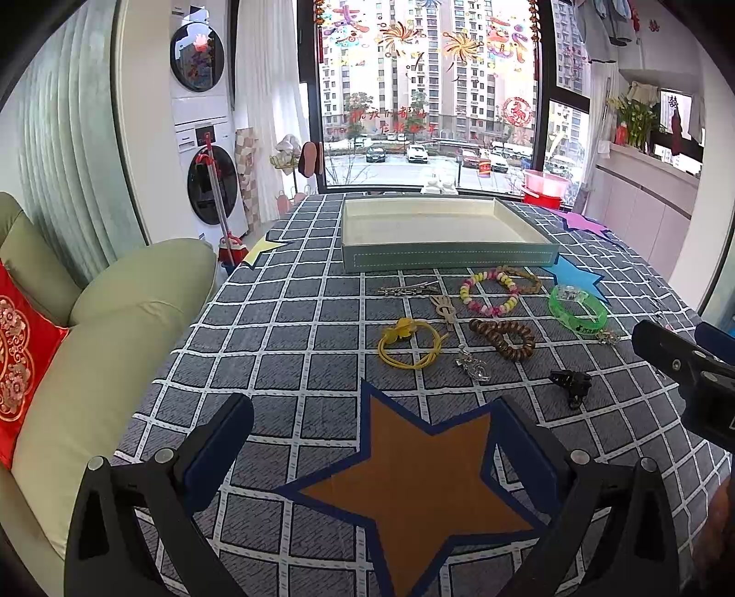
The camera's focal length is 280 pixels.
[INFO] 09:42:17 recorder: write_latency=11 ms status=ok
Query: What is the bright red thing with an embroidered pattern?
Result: It's a cushion on the sofa.
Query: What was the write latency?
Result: The write latency was 11 ms.
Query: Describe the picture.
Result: A gripper's jaws reach over a table with a checked cloth, star shapes, scattered accessories and a shallow tray, in a room with a sofa, stacked laundry machines and a large window.
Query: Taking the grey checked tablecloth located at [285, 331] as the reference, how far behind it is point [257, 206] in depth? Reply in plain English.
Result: The range offset of point [257, 206] beyond the grey checked tablecloth located at [285, 331] is 1.63 m.
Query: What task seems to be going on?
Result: Sorting small accessories, perhaps into a tray
